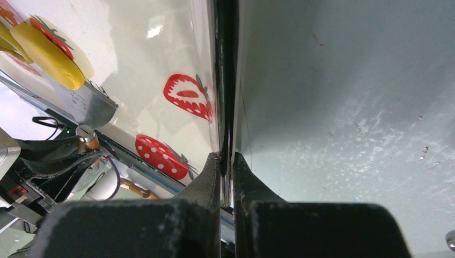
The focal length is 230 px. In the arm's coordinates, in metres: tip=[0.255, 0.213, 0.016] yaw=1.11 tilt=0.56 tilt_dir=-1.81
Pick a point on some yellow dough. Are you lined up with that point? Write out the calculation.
Yellow dough: pixel (49, 57)
Spot straight below the gripper: (231, 152)
Offset right in the image ≈ -0.131 m
Offset up in the image ≈ 0.032 m
Image right, in the arm's axes = (cos(yaw), sin(yaw)) = (cos(1.11), sin(1.11)) = (0.445, 0.896)
Image up, in the arm's axes = (-sin(yaw), cos(yaw)) = (-0.896, 0.445)
Move = offset right × image right + offset up × image up = -0.131 × (0.445, 0.896) + 0.032 × (-0.896, 0.445) = (-0.087, -0.103) m
Goal = tip + move = (0.255, 0.213) + (-0.087, -0.103) = (0.168, 0.110) m
Distance to move = √((-0.087)² + (-0.103)²) = 0.135 m
Lined up (within 0.02 m)? 0.135 ≥ 0.02, so no
